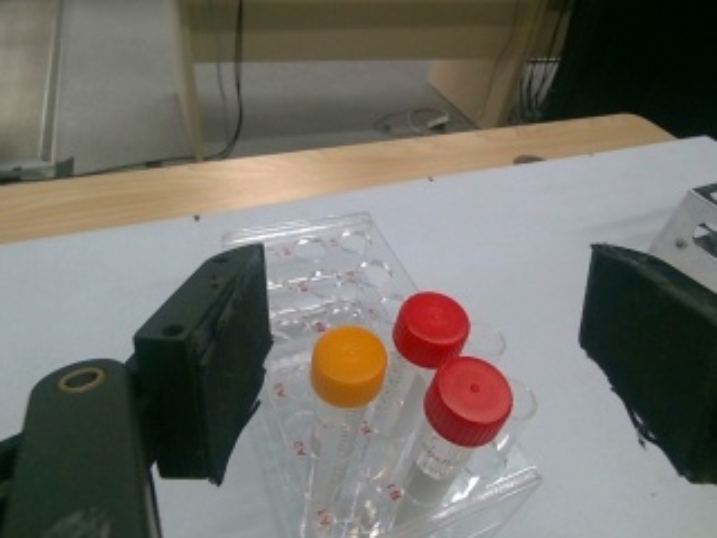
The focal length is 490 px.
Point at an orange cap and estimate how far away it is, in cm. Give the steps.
Pixel: (348, 362)
Endpoints: (349, 326), (349, 406)
Apparent size = 406 - 326 = 80 px
Physical size ≈ 2.2 cm
Distance from the camera = focal length × physical size / apparent size = 490 × 2.2 / 80 = 13.5 cm
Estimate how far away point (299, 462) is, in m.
0.162
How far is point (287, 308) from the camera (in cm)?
21.0
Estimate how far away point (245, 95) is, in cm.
200.9
